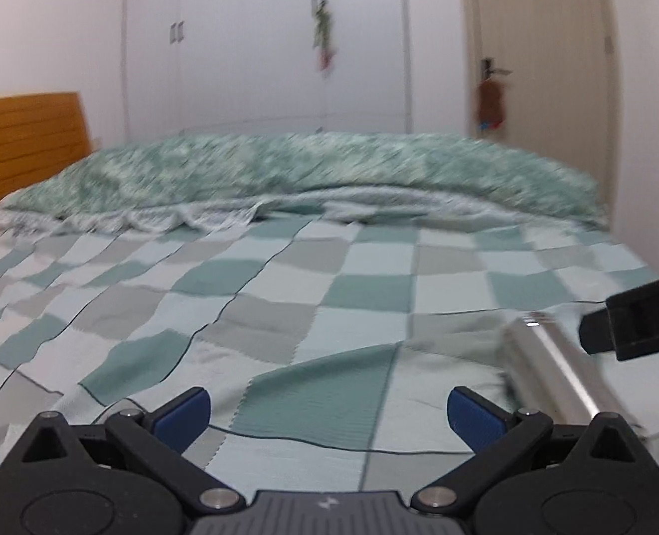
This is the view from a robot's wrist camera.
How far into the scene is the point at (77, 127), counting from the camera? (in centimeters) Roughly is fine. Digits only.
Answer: 157
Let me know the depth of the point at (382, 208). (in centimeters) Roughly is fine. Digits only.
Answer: 70
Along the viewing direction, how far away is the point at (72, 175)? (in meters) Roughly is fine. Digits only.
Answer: 1.01
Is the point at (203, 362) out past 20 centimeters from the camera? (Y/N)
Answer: Y
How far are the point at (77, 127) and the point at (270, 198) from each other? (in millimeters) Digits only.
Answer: 1601
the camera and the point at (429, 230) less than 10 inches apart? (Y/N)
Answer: N
